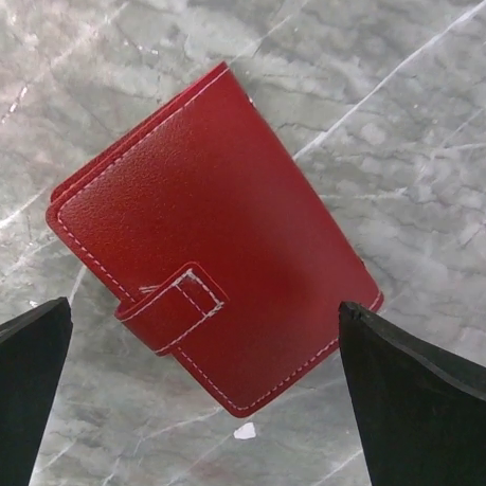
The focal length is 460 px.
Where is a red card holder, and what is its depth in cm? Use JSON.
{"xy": [189, 216], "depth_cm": 14.9}
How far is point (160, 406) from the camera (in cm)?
19.0
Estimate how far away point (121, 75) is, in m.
0.15
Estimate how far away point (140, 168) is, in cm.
14.2
